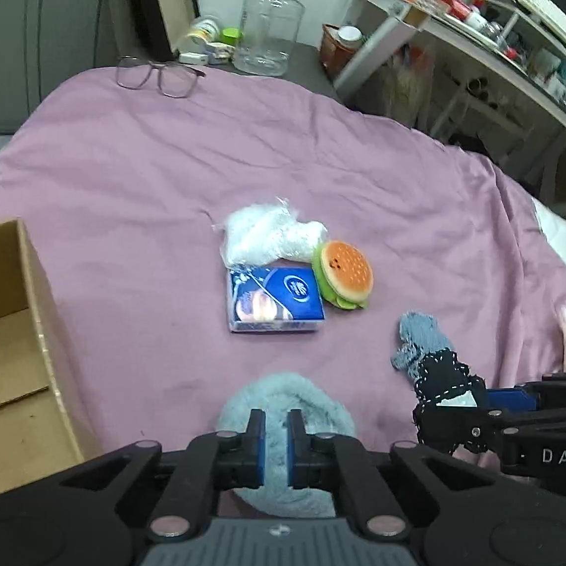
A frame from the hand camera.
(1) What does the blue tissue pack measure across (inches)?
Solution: 2.9 inches.
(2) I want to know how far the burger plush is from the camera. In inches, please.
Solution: 11.8 inches.
